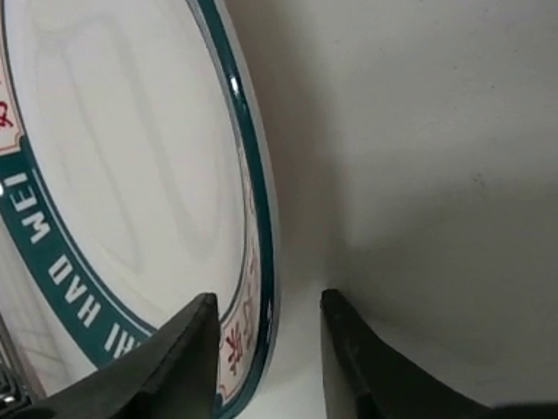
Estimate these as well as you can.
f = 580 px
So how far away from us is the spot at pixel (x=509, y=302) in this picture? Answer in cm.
11.1 cm.

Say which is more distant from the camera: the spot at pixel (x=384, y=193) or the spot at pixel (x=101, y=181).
The spot at pixel (x=101, y=181).

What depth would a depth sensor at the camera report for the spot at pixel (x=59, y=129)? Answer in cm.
22.8 cm.

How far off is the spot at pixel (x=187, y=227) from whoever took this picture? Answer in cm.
18.3 cm.

